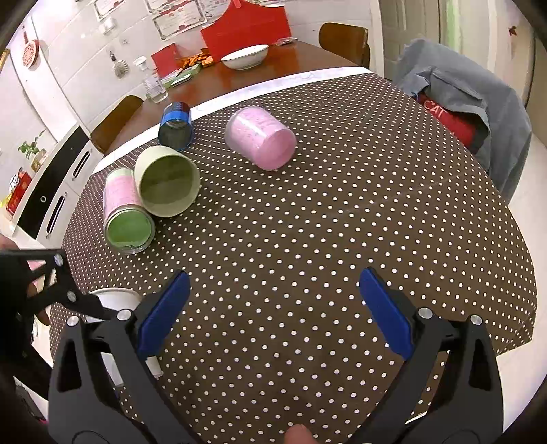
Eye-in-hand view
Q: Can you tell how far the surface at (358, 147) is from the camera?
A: roughly 10 inches
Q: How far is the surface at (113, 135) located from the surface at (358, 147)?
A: roughly 37 inches
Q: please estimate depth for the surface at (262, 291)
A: roughly 7 inches
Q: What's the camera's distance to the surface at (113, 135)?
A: roughly 27 inches
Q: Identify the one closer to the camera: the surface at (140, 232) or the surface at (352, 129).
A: the surface at (140, 232)
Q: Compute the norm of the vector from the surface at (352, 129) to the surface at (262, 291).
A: roughly 9 inches
